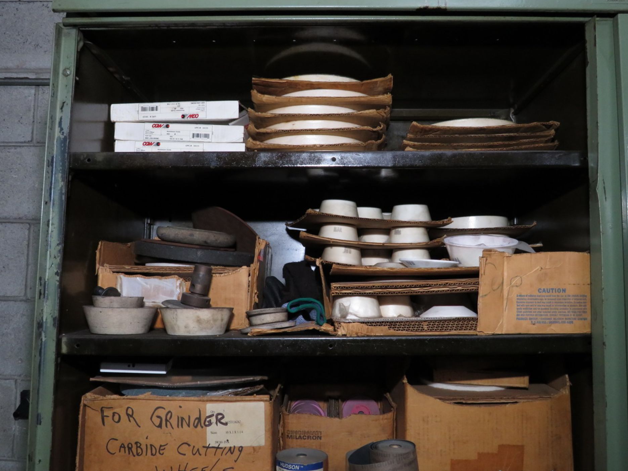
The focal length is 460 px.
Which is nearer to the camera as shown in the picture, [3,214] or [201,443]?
[201,443]

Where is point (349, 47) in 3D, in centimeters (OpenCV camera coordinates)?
(9, -48, 116)

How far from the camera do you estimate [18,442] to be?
1.52m

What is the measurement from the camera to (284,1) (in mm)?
1005

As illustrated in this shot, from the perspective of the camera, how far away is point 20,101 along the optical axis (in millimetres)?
1590

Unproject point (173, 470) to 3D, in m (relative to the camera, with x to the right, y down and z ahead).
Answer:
(-0.31, 0.53, 1.02)

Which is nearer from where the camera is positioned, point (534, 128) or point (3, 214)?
point (534, 128)

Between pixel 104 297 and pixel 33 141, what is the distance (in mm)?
878

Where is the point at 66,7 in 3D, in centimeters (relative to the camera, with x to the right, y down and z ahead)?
(-55, -50, 101)

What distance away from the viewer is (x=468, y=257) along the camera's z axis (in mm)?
1118

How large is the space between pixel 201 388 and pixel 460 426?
62cm

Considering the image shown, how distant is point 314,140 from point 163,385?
0.69 meters

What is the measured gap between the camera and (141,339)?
39.3 inches

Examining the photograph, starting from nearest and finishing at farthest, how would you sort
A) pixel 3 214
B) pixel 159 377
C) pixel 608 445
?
pixel 608 445 → pixel 159 377 → pixel 3 214

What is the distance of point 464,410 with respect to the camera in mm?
1066

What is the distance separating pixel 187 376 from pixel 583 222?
1.02 meters

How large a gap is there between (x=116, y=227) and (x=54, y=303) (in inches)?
13.8

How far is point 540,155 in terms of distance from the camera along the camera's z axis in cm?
104

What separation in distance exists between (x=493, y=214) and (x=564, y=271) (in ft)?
1.86

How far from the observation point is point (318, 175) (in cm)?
123

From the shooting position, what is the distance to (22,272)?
5.08ft

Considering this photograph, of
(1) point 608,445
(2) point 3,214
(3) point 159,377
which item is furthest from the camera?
(2) point 3,214
